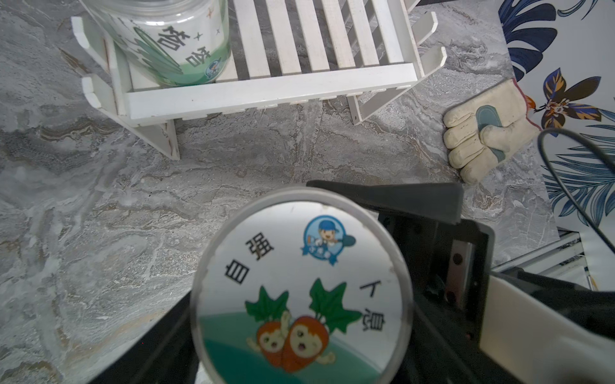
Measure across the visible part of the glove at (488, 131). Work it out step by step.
Real size: about 13.7 cm
Edge pixels: (471, 99), (504, 161)
Size in pixels = sqrt((504 - 471)^2 + (161 - 99)^2) = 70 px
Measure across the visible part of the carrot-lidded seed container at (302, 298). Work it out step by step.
Real size: about 7.8 cm
Edge pixels: (193, 285), (410, 285)
Size in pixels = 410 - 193 = 217 px
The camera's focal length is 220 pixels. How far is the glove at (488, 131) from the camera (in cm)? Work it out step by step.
Distance from the camera = focal length * real size / size in pixels = 220 * 13.7 / 70 = 43.1 cm
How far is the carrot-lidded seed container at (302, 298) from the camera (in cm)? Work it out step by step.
Distance from the camera = focal length * real size / size in pixels = 220 * 7.8 / 217 = 7.9 cm
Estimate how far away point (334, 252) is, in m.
0.08
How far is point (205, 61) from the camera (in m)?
0.16
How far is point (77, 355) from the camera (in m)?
0.24
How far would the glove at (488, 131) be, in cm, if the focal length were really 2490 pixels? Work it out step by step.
Distance from the camera = focal length * real size / size in pixels = 2490 * 13.7 / 70 = 487.3 cm
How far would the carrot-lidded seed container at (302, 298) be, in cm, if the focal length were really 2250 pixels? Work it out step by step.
Distance from the camera = focal length * real size / size in pixels = 2250 * 7.8 / 217 = 80.9 cm
